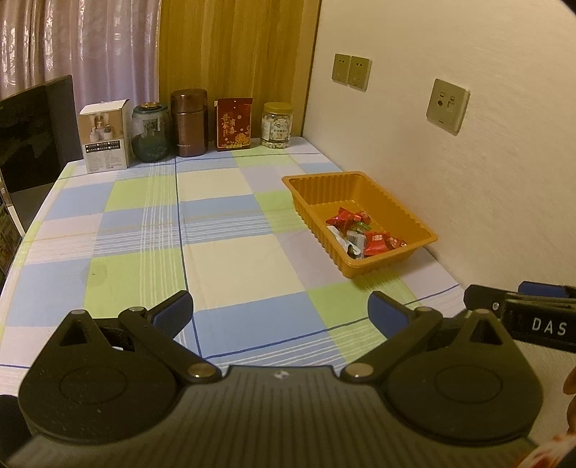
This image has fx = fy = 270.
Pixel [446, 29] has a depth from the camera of 331 mm.
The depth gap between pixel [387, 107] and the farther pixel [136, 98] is 740 mm.
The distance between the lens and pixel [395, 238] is 520 mm.
